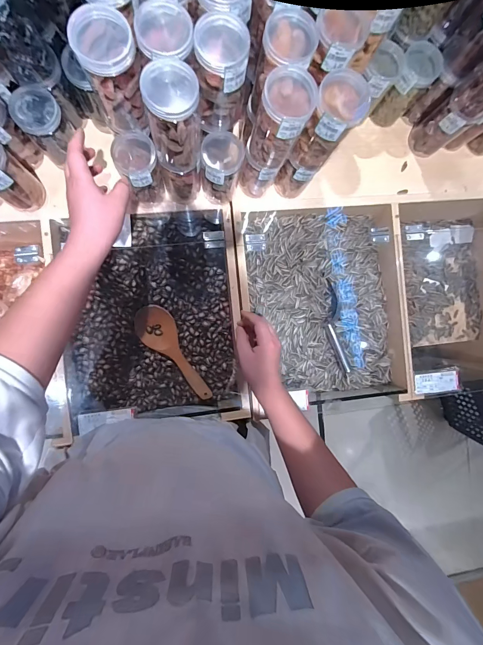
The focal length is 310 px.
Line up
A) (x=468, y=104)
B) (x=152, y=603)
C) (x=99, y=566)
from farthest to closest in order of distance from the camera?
(x=468, y=104) → (x=99, y=566) → (x=152, y=603)

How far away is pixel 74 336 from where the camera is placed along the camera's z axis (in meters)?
0.588

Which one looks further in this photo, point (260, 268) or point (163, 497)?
point (260, 268)

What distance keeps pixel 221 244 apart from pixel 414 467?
1.781 m

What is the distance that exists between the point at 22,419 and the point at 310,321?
19.99 inches

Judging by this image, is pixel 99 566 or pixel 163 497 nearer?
pixel 99 566

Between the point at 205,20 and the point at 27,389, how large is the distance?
1.458ft

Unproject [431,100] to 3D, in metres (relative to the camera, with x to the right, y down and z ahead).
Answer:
(0.357, -0.416, 0.584)

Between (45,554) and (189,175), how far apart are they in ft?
1.647

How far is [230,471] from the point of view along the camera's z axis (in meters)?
0.385

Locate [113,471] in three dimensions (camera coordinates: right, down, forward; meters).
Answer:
(-0.151, 0.176, 0.368)

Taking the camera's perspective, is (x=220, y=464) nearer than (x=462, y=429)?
Yes

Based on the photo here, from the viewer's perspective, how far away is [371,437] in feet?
5.475

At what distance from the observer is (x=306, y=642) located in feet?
0.640

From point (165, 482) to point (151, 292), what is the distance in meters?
0.365

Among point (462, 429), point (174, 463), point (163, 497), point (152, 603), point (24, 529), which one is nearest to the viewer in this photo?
point (152, 603)

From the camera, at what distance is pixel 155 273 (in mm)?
606

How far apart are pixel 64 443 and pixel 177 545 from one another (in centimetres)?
40.9

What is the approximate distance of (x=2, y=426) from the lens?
304 millimetres

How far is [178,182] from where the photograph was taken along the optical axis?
0.515 meters

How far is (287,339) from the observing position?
0.640m

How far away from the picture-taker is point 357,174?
631 mm

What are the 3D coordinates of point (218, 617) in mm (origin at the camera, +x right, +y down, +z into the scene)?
(-15, 192, 203)
